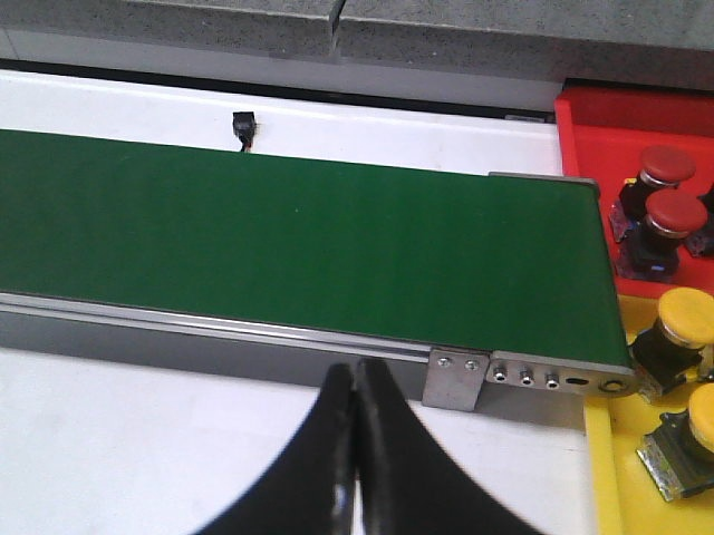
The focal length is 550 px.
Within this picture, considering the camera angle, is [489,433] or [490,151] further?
[490,151]

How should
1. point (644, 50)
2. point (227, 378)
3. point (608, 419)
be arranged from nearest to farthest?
point (608, 419) → point (227, 378) → point (644, 50)

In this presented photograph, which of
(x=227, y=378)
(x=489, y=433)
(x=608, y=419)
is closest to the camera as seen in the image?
(x=608, y=419)

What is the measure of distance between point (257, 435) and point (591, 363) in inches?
8.05

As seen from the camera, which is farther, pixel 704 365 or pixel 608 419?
pixel 704 365

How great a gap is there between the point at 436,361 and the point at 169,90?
0.438 m

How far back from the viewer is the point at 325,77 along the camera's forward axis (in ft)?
1.862

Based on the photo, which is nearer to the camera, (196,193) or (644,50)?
(196,193)

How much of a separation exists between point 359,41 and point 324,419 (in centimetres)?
48.2

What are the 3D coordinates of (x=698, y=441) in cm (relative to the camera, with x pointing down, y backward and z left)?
(9.6, -28.2, -17.6)

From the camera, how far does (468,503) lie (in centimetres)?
6.6

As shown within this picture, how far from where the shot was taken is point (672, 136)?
0.534m

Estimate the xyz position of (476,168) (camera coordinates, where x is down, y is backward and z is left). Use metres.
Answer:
(-0.080, -0.511, -0.115)

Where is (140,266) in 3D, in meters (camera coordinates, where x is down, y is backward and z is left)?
(0.008, -0.348, 0.135)

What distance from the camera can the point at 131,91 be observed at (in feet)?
1.939

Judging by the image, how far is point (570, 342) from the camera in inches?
12.24

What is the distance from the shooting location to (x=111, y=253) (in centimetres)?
35.5

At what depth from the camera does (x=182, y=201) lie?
1.266 ft

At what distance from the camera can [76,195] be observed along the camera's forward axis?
1.287ft

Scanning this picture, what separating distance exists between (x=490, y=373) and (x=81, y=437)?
0.257 meters

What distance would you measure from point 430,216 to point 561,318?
0.108 m

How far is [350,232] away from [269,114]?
0.253 meters

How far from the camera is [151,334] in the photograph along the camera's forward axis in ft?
1.135
